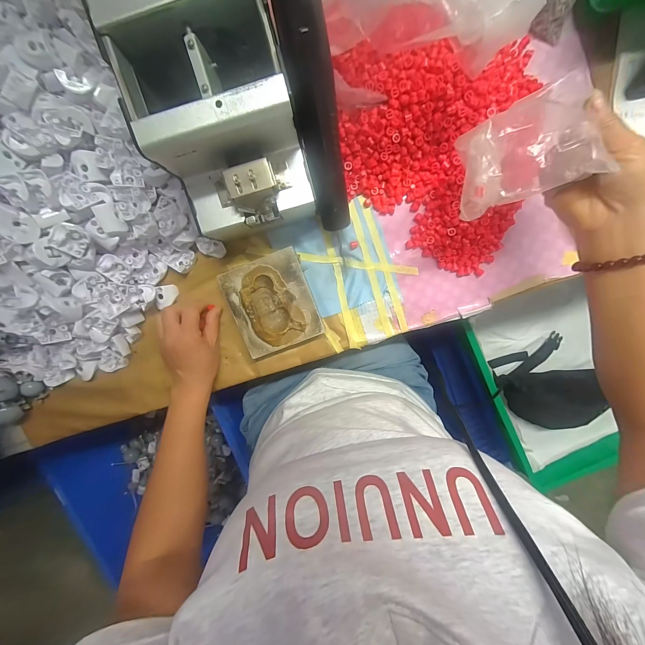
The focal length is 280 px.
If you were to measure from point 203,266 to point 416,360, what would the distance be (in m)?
0.36

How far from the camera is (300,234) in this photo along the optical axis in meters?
0.36

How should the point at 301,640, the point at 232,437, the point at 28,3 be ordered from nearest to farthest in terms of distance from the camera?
the point at 301,640 → the point at 28,3 → the point at 232,437

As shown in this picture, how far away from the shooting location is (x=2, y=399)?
0.38 metres

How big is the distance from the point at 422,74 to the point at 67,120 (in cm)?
38.1

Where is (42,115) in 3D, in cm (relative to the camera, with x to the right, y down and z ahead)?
(-29.4, -21.8, 29.6)

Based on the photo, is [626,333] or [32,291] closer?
[626,333]

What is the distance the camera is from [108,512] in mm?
714

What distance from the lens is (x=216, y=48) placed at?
25.3 cm

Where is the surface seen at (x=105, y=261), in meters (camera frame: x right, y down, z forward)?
(-0.262, -0.073, 0.340)

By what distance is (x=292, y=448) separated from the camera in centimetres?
29.3

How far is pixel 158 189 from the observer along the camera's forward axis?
0.33 m

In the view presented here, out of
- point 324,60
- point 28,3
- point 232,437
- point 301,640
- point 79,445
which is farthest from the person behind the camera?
point 79,445

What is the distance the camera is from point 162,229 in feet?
1.08

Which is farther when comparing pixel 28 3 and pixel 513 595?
pixel 28 3

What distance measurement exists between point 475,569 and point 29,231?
479mm

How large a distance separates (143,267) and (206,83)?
0.744ft

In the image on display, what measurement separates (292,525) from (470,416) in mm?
781

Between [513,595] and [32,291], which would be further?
[32,291]

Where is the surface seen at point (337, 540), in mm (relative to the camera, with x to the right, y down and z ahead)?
(9, 128, 165)

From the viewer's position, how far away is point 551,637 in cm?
12.8

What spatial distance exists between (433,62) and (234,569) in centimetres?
48.4

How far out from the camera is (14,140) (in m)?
0.29
